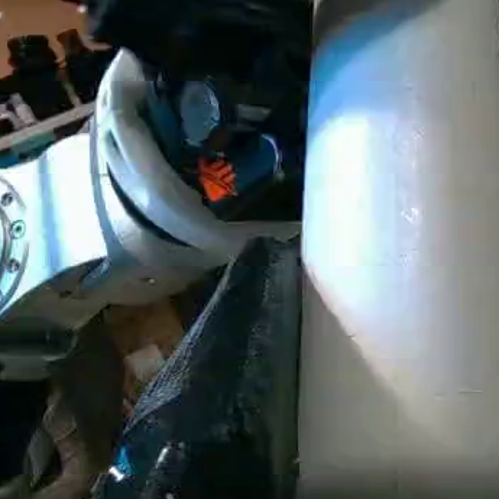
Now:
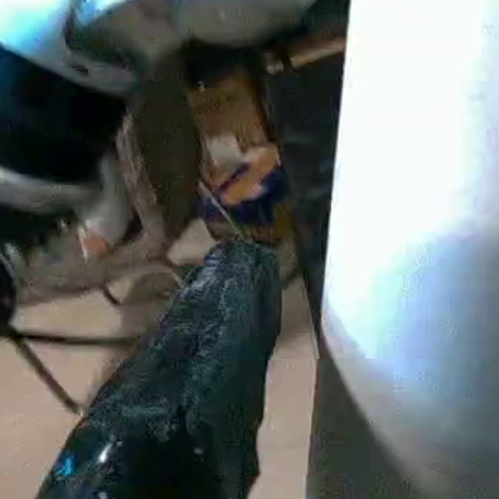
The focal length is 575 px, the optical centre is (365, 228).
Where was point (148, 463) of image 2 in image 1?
on the gripper
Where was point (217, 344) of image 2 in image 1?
on the gripper
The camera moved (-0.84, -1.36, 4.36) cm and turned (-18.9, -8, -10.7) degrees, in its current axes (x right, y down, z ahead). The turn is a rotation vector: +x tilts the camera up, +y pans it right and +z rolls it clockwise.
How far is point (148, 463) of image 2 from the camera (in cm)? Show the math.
Match in image 1: it moves with the camera, so can't triangulate
Depth ≈ 5.4 cm
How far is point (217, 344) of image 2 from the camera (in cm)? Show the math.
Match in image 1: it moves with the camera, so can't triangulate
Depth ≈ 6.8 cm
